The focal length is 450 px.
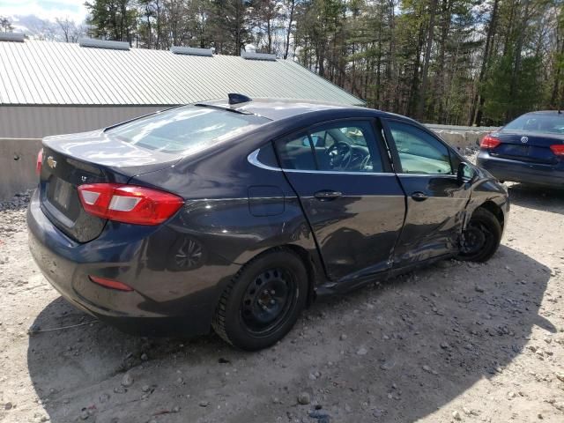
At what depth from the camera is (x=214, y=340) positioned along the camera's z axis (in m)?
3.12

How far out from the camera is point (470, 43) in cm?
4100

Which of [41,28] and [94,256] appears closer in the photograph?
[94,256]

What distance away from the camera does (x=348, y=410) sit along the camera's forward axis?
102 inches

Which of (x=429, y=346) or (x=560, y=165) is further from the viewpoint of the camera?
(x=560, y=165)

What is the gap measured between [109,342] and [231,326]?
0.93 meters

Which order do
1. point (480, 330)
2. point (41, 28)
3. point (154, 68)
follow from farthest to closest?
1. point (41, 28)
2. point (154, 68)
3. point (480, 330)

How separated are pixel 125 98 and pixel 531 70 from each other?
32022mm

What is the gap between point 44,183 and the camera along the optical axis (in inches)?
121

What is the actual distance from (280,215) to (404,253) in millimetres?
1458

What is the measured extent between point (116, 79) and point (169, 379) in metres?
23.8

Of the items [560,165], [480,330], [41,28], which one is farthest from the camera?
[41,28]

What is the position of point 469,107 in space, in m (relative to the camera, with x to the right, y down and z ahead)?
(18.93, -10.56, 45.22)

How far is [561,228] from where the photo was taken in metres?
6.33

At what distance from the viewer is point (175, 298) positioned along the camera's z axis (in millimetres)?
2496

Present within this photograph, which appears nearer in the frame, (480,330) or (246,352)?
(246,352)

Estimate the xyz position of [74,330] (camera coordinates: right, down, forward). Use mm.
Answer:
(-1460, 840, 3146)

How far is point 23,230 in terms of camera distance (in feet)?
16.8

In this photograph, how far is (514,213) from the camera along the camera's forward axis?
7020 mm

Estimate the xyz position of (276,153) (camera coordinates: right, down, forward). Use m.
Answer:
(-0.04, -0.37, 2.87)

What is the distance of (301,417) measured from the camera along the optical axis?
2506 mm

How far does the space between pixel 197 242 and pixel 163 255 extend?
0.20 meters

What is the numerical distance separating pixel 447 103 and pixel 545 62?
30.8 ft
